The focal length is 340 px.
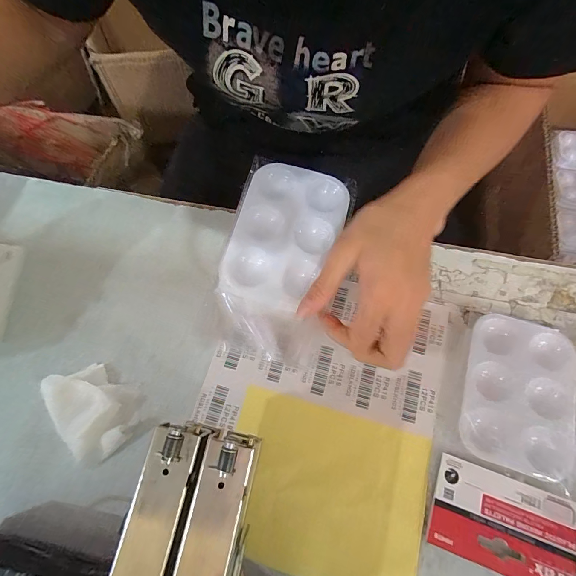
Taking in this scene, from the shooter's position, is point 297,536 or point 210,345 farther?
point 210,345

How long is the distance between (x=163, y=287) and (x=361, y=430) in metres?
0.223

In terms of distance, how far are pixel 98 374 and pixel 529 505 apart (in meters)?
0.363

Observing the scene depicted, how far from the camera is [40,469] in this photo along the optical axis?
0.903 ft

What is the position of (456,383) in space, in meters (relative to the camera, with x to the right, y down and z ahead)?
(0.146, 0.082, 0.291)

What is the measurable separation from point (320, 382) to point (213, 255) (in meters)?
0.164

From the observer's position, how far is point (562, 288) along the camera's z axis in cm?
32.8

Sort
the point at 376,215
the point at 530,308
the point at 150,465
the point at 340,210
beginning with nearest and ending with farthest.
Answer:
the point at 150,465
the point at 376,215
the point at 340,210
the point at 530,308

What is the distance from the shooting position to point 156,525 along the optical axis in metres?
0.165

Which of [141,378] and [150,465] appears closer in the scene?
[150,465]

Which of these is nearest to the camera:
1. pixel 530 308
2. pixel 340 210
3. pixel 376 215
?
pixel 376 215

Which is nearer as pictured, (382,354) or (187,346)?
(382,354)

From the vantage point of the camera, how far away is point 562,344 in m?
0.296

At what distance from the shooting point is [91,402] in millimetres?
282

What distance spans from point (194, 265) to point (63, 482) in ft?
0.690

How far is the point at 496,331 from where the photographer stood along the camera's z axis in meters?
0.303

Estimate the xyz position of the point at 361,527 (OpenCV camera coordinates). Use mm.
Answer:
(56, 183, 257)

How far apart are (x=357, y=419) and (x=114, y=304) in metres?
0.248

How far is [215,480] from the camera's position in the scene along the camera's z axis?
0.169 m

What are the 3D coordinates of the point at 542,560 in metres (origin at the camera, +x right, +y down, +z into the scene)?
(0.181, 0.194, 0.240)

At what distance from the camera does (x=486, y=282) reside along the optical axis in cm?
33.2

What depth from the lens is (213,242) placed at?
0.349 meters

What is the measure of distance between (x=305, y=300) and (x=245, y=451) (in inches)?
4.38
